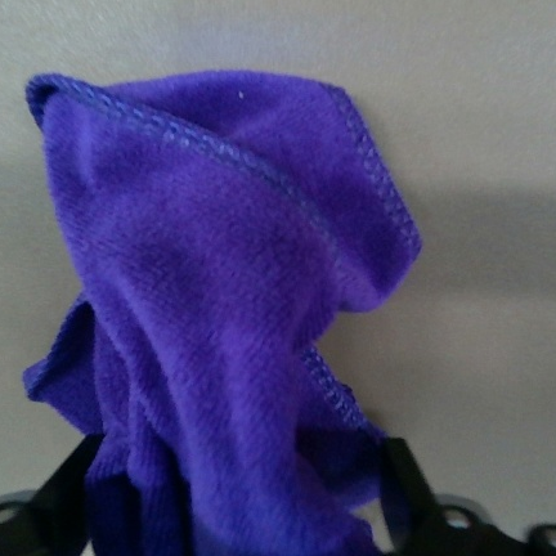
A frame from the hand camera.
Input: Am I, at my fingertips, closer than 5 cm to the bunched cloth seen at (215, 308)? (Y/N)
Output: N
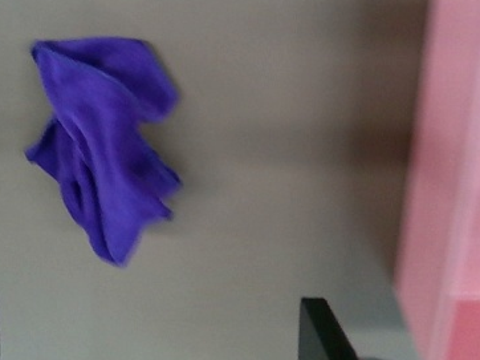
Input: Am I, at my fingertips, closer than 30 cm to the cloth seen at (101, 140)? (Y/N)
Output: Y
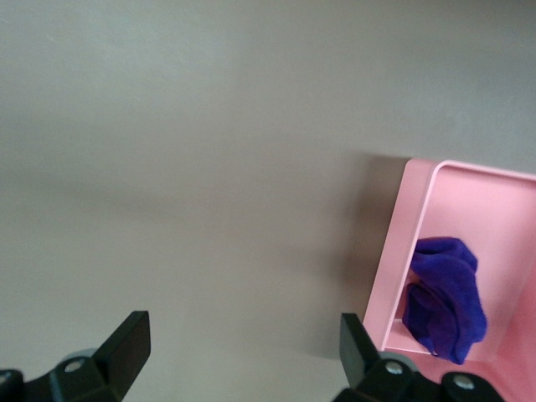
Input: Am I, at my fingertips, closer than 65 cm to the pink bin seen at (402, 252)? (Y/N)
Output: Y
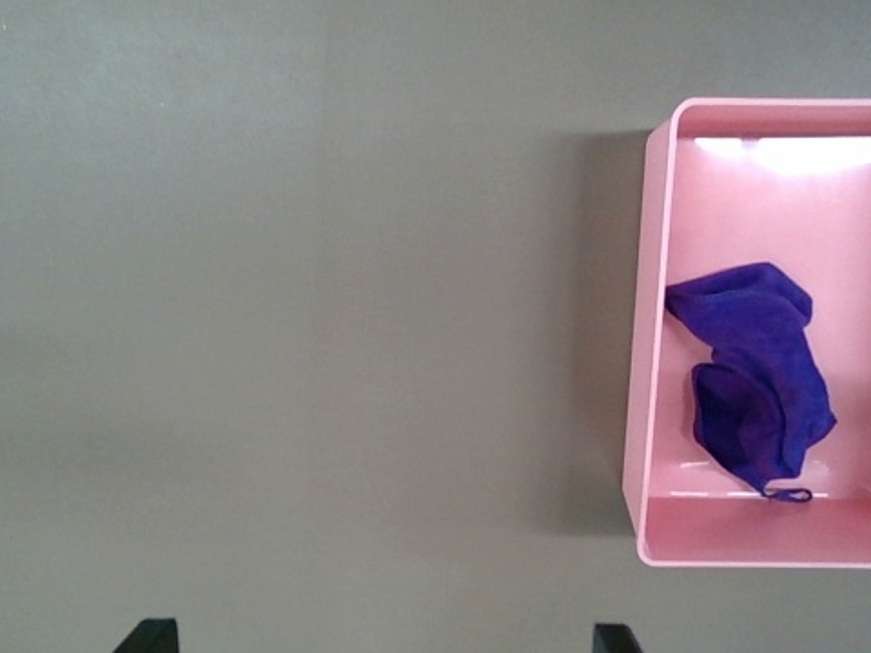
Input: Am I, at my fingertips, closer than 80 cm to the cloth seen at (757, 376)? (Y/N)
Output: Y
